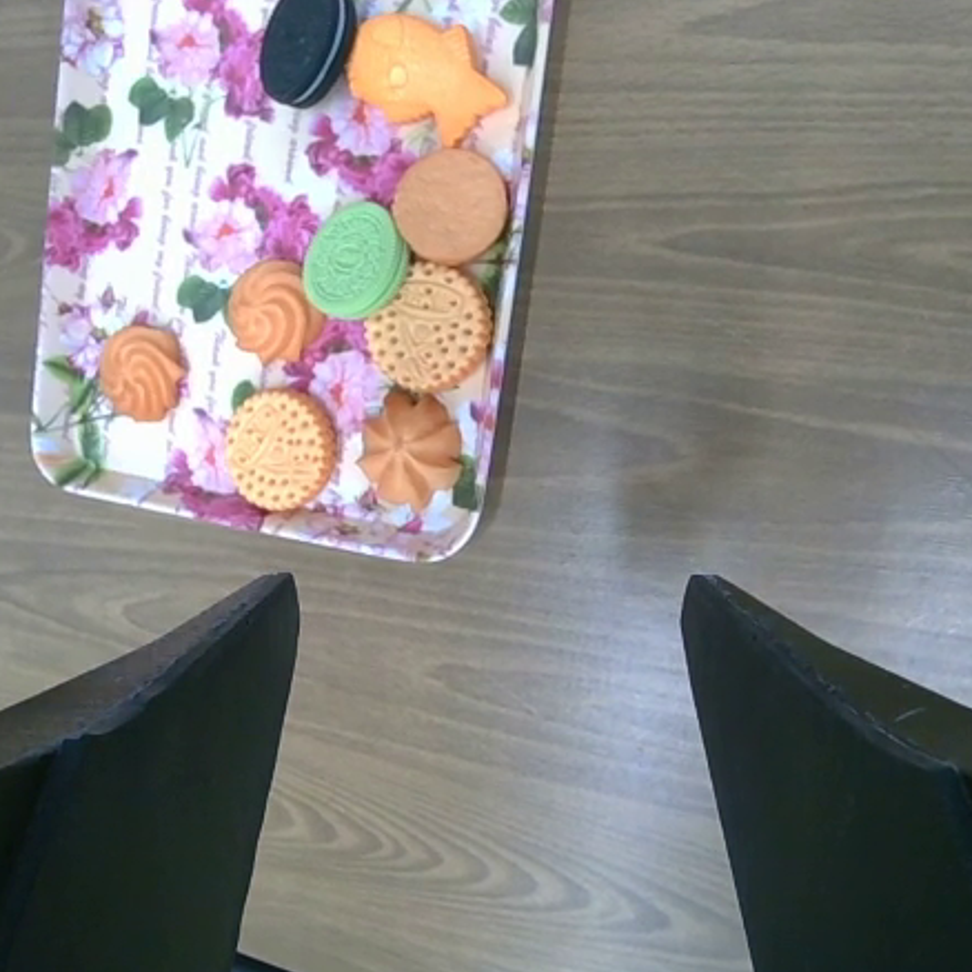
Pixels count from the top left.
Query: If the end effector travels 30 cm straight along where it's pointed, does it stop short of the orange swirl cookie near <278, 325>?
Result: nope
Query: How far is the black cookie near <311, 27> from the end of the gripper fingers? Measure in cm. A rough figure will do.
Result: The gap is 26 cm.
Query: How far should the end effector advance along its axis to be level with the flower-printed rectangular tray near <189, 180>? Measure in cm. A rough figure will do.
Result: 25 cm.
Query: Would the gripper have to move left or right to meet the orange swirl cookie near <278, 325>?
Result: Going by the photo, left.
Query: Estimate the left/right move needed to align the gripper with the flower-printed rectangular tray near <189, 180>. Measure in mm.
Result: Something like 122 mm to the left.
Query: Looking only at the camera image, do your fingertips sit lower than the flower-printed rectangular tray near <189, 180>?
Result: Yep.
